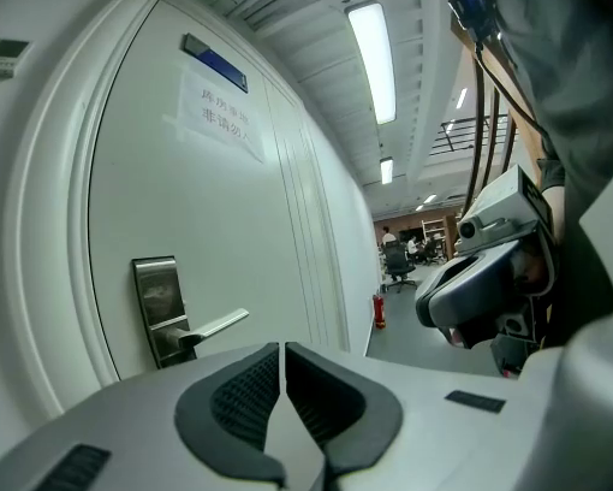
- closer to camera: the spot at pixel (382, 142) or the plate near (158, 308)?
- The plate near (158, 308), it seems.
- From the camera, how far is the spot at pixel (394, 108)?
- The spot at pixel (394, 108) sits about 139.9 cm away.
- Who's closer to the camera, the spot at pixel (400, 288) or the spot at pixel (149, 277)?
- The spot at pixel (149, 277), by the look of it.
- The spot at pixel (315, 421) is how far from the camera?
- I'd say 6.7 cm.
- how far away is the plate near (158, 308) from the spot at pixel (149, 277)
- It's about 5.0 cm.
